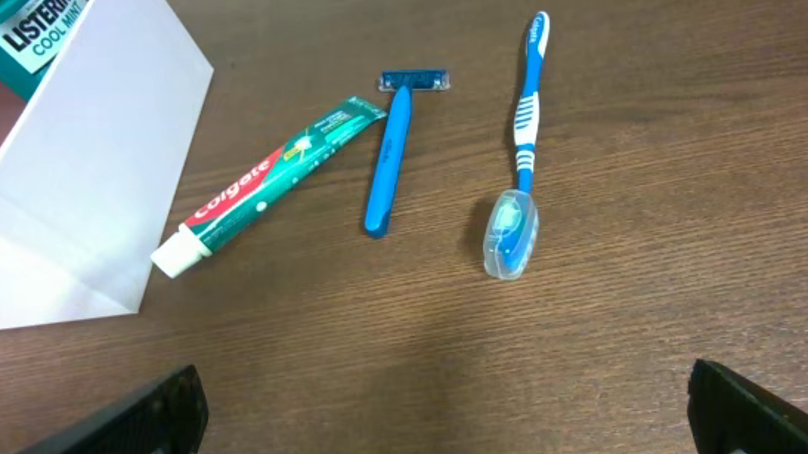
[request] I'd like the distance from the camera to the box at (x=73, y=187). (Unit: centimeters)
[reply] 21 centimeters
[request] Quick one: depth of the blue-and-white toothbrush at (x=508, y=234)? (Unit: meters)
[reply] 0.21 meters
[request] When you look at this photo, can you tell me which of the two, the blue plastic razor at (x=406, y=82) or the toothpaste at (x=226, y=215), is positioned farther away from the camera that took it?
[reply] The blue plastic razor
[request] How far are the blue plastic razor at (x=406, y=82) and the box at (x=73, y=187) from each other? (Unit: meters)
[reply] 0.18 meters
